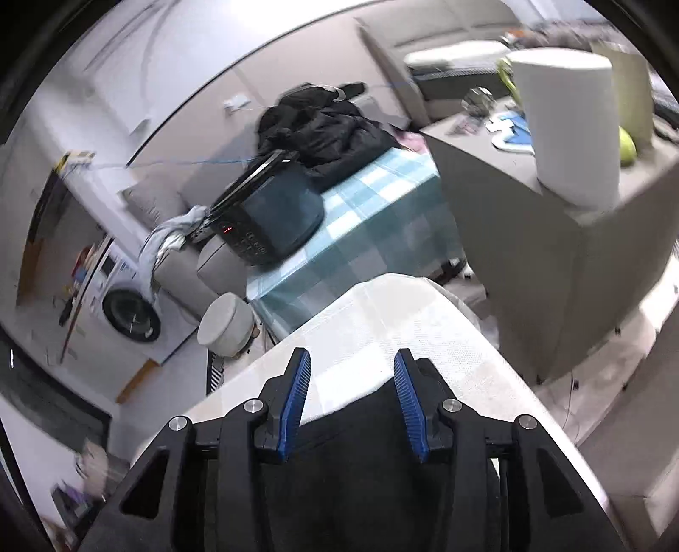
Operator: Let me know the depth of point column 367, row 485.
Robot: 15.9 centimeters
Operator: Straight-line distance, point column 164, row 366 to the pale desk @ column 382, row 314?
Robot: 213.2 centimeters
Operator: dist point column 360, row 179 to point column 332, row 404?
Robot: 68.4 centimeters
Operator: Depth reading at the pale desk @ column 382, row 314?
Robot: 26.5 centimeters
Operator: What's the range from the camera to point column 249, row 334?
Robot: 119.9 centimeters
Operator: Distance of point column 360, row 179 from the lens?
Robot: 74.1 centimeters
